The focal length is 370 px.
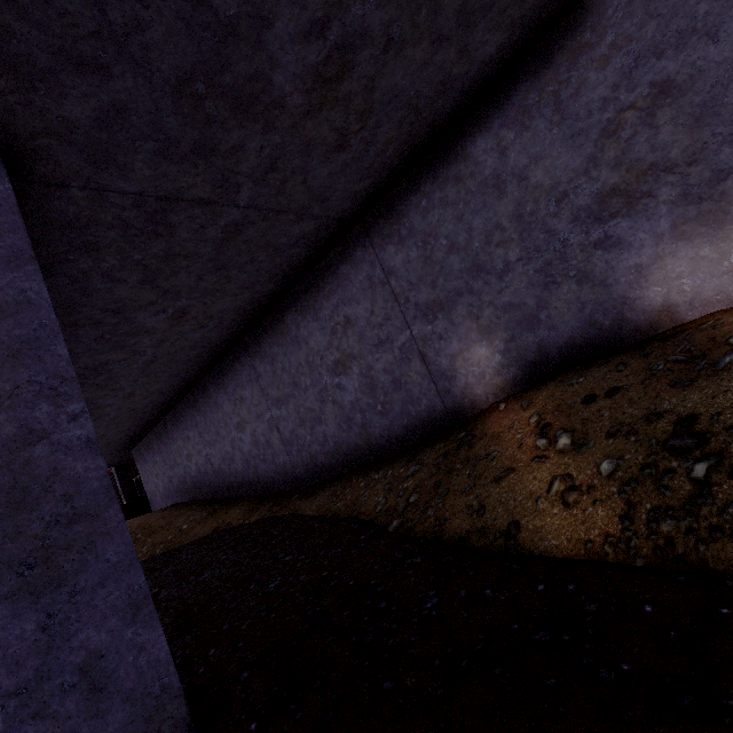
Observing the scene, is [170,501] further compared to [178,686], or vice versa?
[170,501]

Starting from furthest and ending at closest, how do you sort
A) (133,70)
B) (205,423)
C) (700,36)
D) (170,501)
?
(170,501)
(205,423)
(700,36)
(133,70)

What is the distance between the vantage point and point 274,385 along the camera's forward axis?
23.8 ft

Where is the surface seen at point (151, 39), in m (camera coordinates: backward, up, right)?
(-2.05, 1.83, -1.20)

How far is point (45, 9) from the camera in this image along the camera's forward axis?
1.76 metres

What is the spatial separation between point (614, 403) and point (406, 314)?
2.75m

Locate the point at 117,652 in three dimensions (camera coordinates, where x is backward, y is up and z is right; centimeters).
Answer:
(-177, -138, -121)

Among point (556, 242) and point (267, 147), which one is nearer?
point (267, 147)

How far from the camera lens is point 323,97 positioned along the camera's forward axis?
287 cm

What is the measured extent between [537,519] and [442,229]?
3195mm

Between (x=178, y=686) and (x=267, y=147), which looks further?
(x=267, y=147)

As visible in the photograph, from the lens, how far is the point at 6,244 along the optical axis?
2070 mm

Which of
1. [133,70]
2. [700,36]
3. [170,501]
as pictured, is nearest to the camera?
[133,70]

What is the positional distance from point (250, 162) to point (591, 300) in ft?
10.9

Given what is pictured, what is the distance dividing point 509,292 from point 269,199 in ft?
8.77

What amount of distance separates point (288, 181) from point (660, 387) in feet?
11.6

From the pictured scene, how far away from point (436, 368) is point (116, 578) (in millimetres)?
3690

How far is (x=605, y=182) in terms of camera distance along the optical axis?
3.14 m

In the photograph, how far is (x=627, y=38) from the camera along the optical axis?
2.87 metres

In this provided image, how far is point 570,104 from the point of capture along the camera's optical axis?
319 cm

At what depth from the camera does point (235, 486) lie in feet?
31.1

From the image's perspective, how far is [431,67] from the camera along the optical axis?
9.89ft

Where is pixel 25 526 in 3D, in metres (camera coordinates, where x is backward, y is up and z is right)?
(-1.73, -0.75, -1.61)
